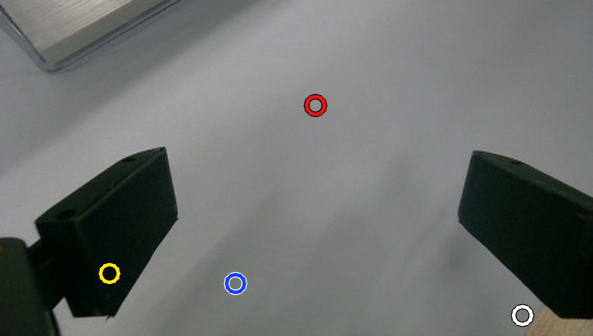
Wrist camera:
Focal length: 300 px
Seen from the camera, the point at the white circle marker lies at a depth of 10.8cm.
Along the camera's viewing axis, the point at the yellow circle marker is 6.6cm out.
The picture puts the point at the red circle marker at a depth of 15.6cm.
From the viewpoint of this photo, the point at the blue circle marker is 11.8cm away.
